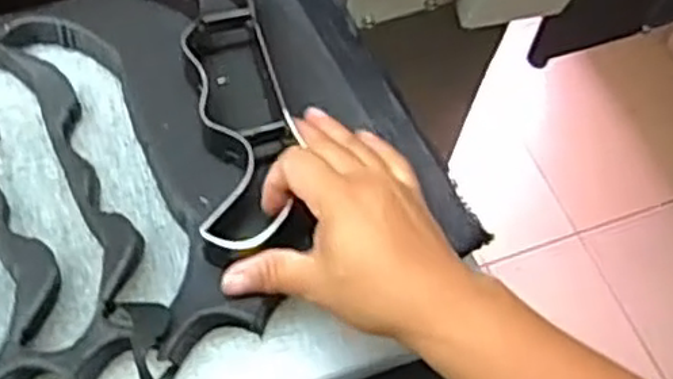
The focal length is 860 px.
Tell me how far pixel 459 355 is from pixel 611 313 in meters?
1.412

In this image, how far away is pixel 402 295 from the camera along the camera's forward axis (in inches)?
16.88

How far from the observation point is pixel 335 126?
0.517 metres

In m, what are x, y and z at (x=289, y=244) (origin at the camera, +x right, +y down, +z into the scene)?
(-0.027, 0.031, 0.474)

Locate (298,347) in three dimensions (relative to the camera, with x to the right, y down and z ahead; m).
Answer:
(-0.022, 0.091, 0.491)

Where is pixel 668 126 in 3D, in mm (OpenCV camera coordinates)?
(708, -128, 1968)

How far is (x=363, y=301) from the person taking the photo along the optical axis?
1.422ft

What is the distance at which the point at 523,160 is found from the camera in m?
1.825

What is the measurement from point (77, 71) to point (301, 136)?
17.7 centimetres

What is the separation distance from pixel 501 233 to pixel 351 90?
132.9 centimetres

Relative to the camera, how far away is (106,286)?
0.468 meters

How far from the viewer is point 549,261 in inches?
70.64

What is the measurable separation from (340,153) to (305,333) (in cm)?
10.5

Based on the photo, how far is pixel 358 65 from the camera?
56.5cm

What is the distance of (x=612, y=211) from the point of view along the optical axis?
70.04 inches

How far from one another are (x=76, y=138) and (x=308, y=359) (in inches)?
8.17

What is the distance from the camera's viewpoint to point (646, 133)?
6.569 feet
